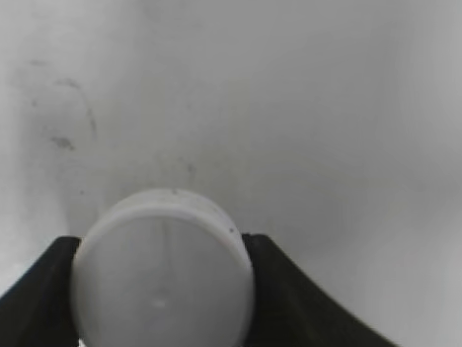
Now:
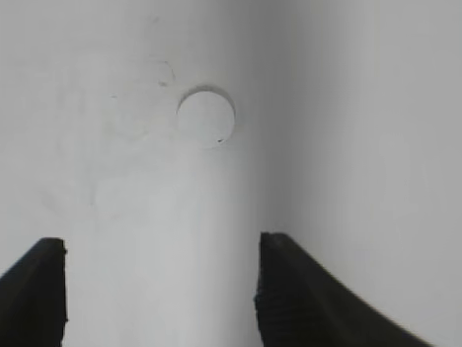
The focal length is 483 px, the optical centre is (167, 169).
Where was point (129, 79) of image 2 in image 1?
out of view
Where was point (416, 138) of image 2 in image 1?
out of view
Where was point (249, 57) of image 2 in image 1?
[301, 104]
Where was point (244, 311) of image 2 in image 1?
out of view
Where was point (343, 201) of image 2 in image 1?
out of view
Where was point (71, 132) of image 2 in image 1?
out of view
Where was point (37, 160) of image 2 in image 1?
out of view
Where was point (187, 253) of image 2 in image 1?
out of view
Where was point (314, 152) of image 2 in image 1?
[424, 342]
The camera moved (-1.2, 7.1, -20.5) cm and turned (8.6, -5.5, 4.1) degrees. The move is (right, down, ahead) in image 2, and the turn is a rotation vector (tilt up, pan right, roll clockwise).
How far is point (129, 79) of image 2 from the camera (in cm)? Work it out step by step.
In image 1: out of view, so can't triangulate
Depth ≈ 32.5 cm
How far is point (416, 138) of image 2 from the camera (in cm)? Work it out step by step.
In image 1: out of view, so can't triangulate
Depth ≈ 31.4 cm
